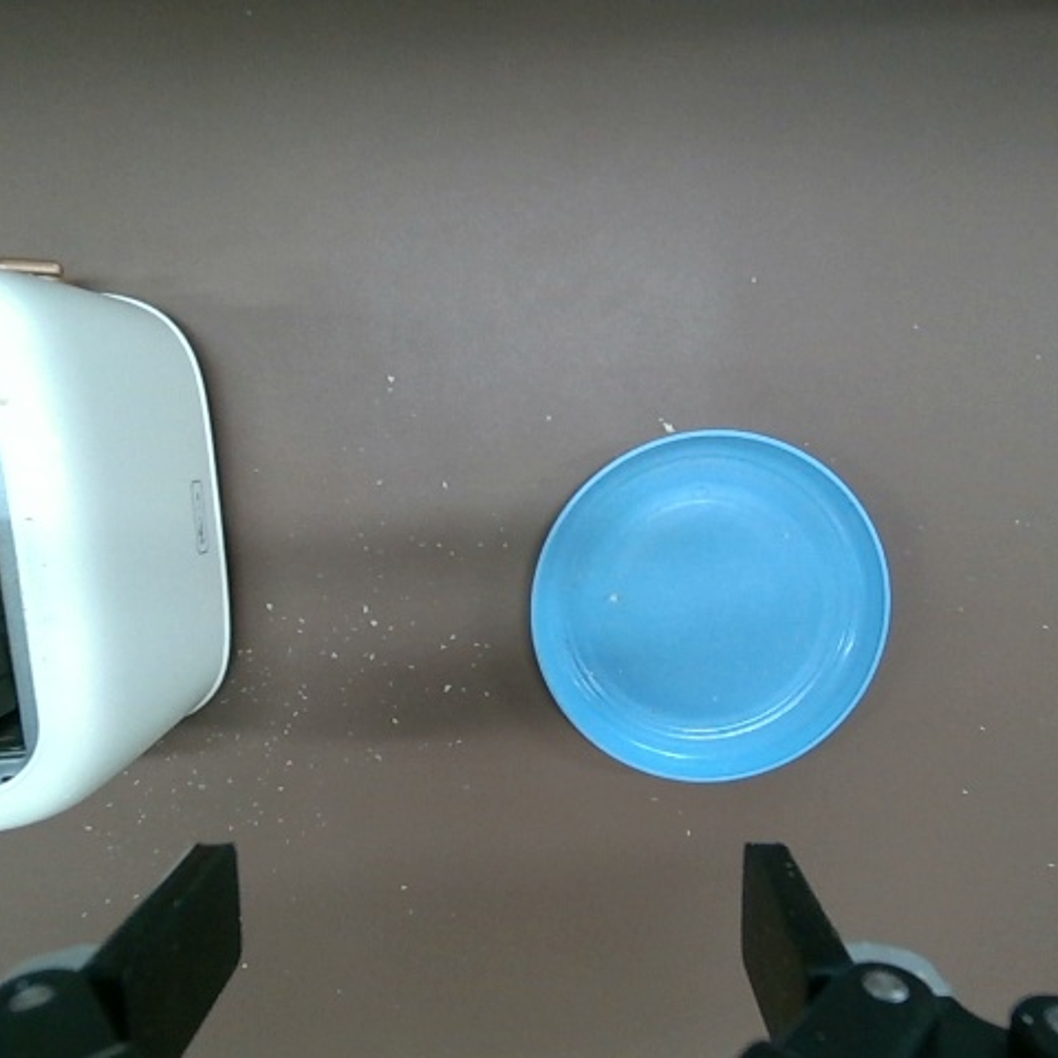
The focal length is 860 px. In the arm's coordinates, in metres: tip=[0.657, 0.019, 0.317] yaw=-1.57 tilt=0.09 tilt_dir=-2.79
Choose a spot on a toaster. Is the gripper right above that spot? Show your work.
Toaster: at (23, 419)
Where the gripper would land: (512, 552)
Error right in the image ≈ -0.173 m
Error up in the image ≈ 0.082 m
Image right, in the arm's axes = (cos(yaw), sin(yaw)) = (cos(-1.57), sin(-1.57)) = (0.001, -1.000)
Image up, in the arm's axes = (-sin(yaw), cos(yaw)) = (1.000, 0.001)
Move = error right × image right + error up × image up = -0.173 × (0.001, -1.000) + 0.082 × (1.000, 0.001) = (0.082, 0.173) m
Target = tip + move = (0.657, 0.019) + (0.082, 0.173) = (0.739, 0.192) m
Distance to move = √(0.082² + 0.173²) = 0.191 m
Lined up (within 0.02 m)? 0.191 ≥ 0.02, so no
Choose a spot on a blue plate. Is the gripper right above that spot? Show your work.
Blue plate: at (708, 600)
Where the gripper would land: (512, 552)
Error right in the image ≈ 0.111 m
Error up in the image ≈ -0.029 m
Image right, in the arm's axes = (cos(yaw), sin(yaw)) = (cos(-1.57), sin(-1.57)) = (0.001, -1.000)
Image up, in the arm's axes = (-sin(yaw), cos(yaw)) = (1.000, 0.001)
Move = error right × image right + error up × image up = 0.111 × (0.001, -1.000) + (-0.029) × (1.000, 0.001) = (-0.029, -0.111) m
Target = tip + move = (0.657, 0.019) + (-0.029, -0.111) = (0.628, -0.092) m
Distance to move = √((-0.029)² + (-0.111)²) = 0.115 m
Lined up (within 0.02 m)? 0.115 ≥ 0.02, so no
